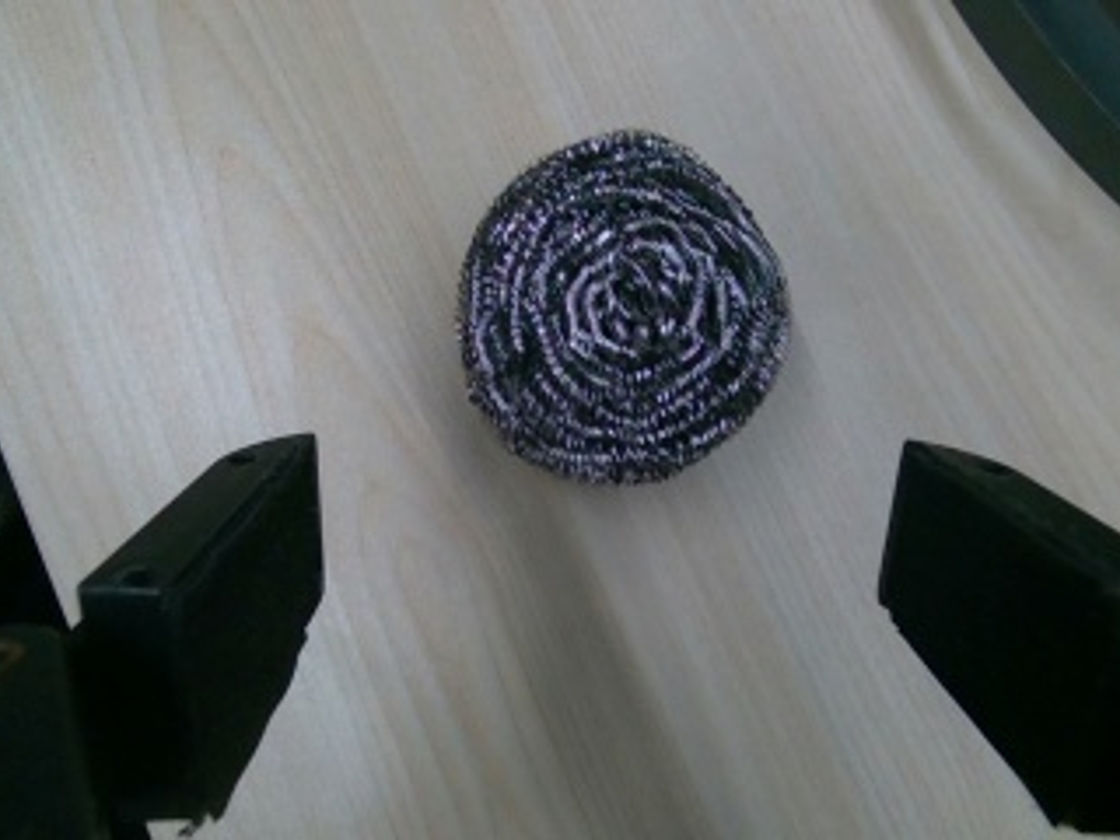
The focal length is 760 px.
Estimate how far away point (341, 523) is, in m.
0.160
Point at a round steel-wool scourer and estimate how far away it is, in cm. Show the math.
Location: (624, 316)
Endpoints: (514, 180), (717, 444)
Span in the image = √((717 − 514)² + (444 − 180)²) = 333 px
Actual span ≈ 5.8 cm
Distance from the camera = focal length × actual span ÷ span in the image = 760 × 5.8 ÷ 333 = 13.2 cm
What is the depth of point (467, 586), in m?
0.160
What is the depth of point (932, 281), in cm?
16.6
